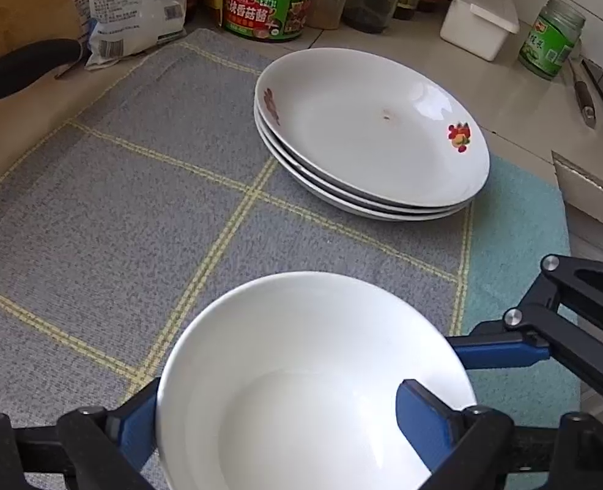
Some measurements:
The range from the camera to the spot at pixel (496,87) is 534 mm.
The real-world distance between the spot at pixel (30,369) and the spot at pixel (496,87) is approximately 584 mm.
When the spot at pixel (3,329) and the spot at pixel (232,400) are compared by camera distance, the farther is the spot at pixel (3,329).
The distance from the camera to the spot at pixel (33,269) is 236 mm.
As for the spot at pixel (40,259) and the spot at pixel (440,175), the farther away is the spot at pixel (440,175).
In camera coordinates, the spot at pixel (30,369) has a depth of 201 mm.
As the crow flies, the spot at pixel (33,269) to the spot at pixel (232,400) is 165 mm.
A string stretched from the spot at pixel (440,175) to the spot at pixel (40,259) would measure 287 mm.
